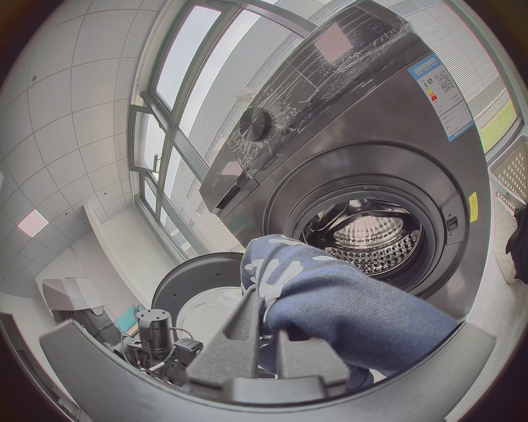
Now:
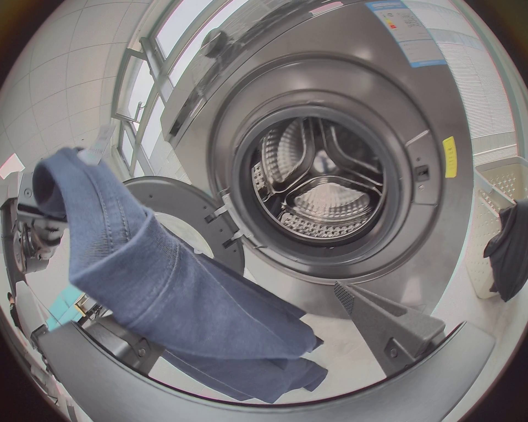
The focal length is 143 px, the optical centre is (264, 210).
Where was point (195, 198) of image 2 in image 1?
hidden
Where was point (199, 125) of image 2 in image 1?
[251, 203]
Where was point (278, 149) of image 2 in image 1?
hidden
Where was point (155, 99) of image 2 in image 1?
[170, 150]
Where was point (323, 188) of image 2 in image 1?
[360, 222]
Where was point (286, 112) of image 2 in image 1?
[342, 195]
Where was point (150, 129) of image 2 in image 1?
[171, 179]
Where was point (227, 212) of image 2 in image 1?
hidden
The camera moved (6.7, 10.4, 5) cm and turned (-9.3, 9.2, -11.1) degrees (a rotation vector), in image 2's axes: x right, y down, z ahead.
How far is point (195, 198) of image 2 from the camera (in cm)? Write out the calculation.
In image 1: hidden, so can't triangulate
Depth by eye ≈ 30.5 cm
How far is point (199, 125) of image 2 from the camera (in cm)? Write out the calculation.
In image 1: (251, 203)
Lens distortion: too large to triangulate
Depth by eye ≈ 26.2 cm
